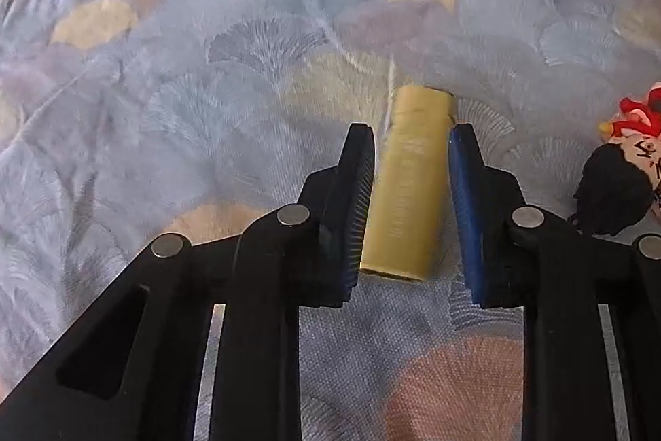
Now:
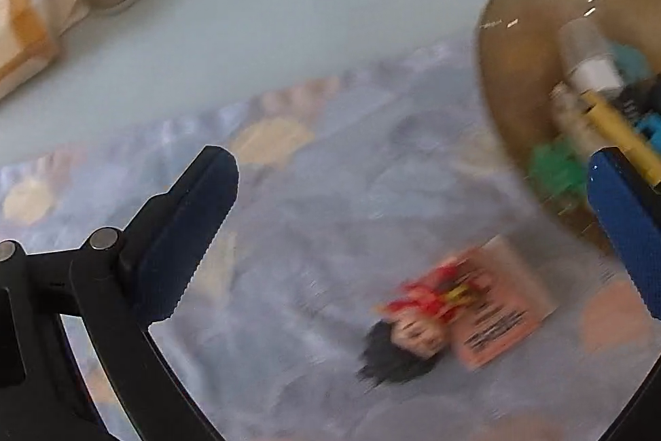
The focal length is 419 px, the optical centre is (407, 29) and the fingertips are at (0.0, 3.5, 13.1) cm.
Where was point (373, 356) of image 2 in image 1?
[592, 190]
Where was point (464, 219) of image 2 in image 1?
[634, 76]
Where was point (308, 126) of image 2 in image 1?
out of view
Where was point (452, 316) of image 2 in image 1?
out of view
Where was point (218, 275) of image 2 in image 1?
[379, 105]
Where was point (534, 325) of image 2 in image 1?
out of view
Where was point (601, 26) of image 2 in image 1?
out of view
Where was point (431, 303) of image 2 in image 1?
[653, 123]
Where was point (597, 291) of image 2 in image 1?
out of view
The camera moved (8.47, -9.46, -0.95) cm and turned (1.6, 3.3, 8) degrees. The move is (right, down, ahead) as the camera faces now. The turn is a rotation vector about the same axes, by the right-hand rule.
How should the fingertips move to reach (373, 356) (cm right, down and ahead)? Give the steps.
In image 1: (592, 190)
Lens distortion: too large to triangulate
Depth ≈ 14.6 cm
Right of the camera ≈ -1.5 cm
Down from the camera ≈ 14.7 cm
Offset = (right, down, depth) - fingertips = (-1.5, 14.7, 14.6) - (0.0, 3.5, 13.1) = (-1.5, 11.2, 1.5) cm
Between the fingers? no
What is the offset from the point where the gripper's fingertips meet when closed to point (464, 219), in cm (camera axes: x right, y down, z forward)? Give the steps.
In image 1: (634, 76)
Lens distortion: too large to triangulate
Depth ≈ 22.4 cm
Right of the camera ≈ 3.3 cm
Down from the camera ≈ 11.0 cm
Offset = (right, down, depth) - fingertips = (3.3, 11.0, 22.4) - (0.0, 3.5, 13.1) = (3.3, 7.5, 9.3) cm
Between the fingers? no
